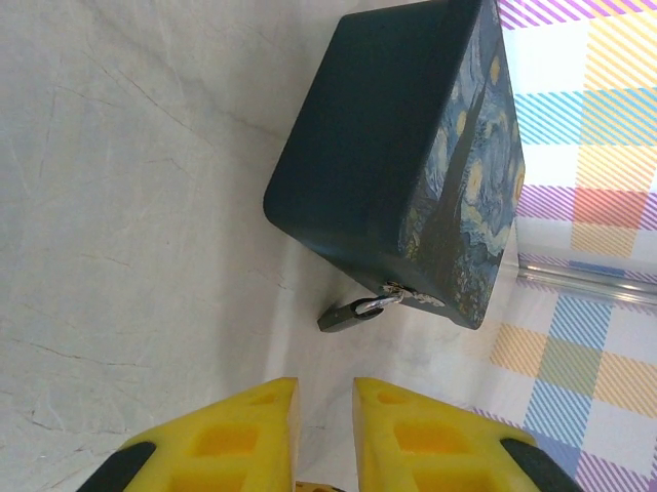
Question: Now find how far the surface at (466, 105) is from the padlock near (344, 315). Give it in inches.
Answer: 5.0

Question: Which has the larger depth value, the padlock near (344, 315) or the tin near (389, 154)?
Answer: padlock

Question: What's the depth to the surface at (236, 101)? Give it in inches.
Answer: 6.7

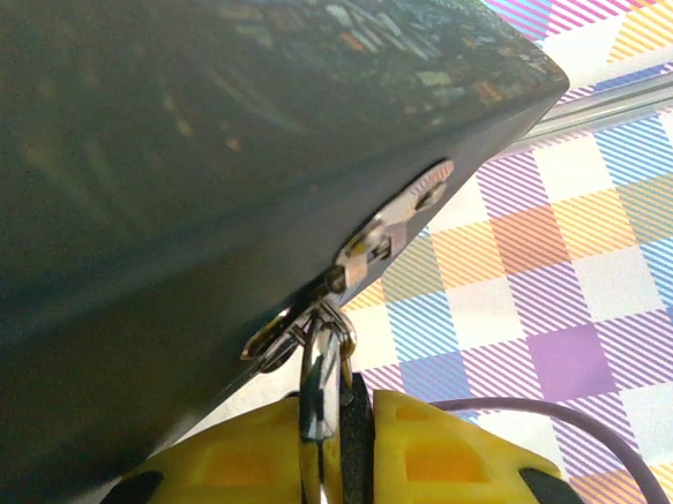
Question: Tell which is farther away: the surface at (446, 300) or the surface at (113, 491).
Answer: surface at (446, 300)

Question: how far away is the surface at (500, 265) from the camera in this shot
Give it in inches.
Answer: 25.6

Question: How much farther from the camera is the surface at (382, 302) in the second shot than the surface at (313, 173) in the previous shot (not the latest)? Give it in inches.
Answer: 19.5

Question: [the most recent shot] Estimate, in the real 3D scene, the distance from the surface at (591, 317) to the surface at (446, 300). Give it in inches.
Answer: 7.5

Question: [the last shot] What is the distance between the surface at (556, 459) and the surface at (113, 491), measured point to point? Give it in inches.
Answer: 25.0

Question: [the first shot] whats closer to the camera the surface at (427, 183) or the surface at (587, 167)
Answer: surface at (427, 183)

